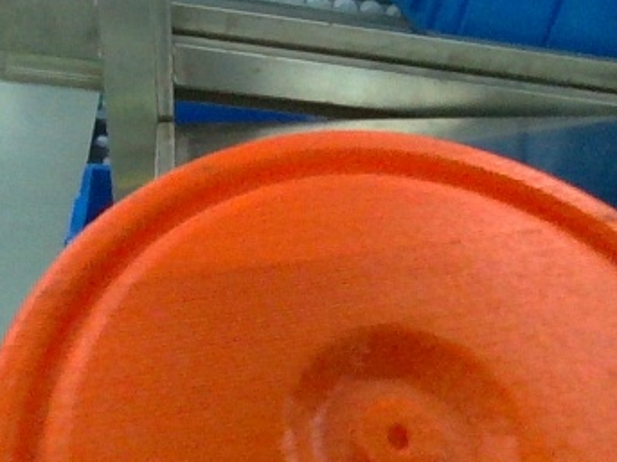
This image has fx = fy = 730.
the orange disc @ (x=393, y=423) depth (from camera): 8 centimeters
